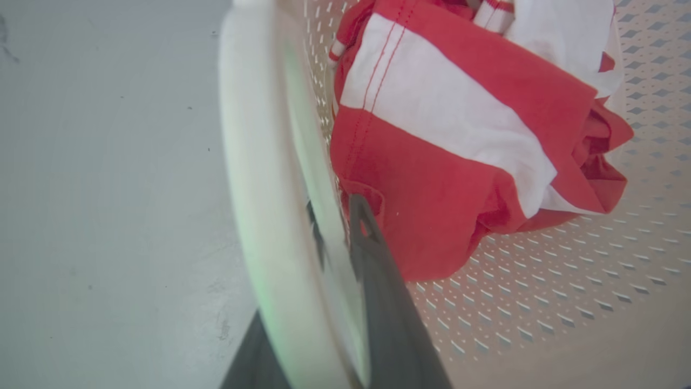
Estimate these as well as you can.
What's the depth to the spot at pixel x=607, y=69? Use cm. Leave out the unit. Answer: 19.0
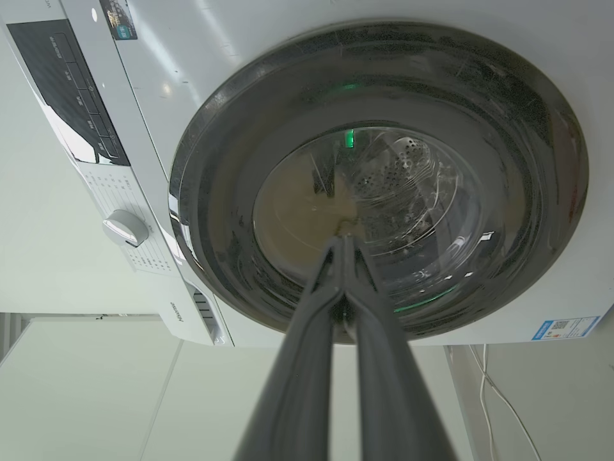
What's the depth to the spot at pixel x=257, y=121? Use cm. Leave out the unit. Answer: 30.1
